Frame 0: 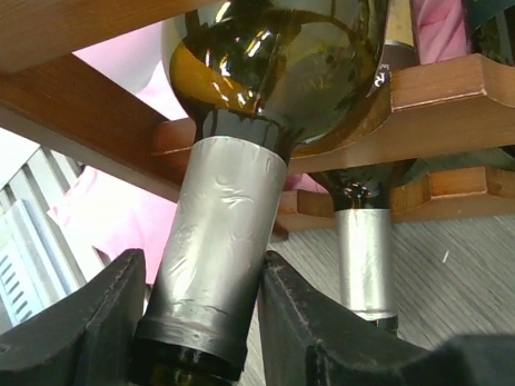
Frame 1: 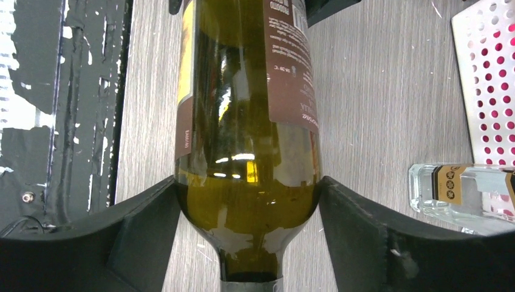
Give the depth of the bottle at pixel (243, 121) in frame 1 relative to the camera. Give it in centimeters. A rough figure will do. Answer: 11 cm
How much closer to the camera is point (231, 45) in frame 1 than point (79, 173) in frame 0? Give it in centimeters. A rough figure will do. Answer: 31 cm
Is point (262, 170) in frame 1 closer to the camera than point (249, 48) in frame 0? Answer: Yes
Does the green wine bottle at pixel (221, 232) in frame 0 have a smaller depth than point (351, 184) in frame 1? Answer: Yes
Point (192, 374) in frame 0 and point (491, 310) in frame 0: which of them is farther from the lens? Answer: Point (491, 310) in frame 0
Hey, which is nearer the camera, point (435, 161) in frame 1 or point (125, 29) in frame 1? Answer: Point (125, 29) in frame 1
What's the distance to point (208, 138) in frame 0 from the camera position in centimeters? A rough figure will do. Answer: 13 cm
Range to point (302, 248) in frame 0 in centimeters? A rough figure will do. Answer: 32 cm
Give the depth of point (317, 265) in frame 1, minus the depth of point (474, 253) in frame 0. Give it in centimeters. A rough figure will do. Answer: 4 cm
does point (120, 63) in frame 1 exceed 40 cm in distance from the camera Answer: No
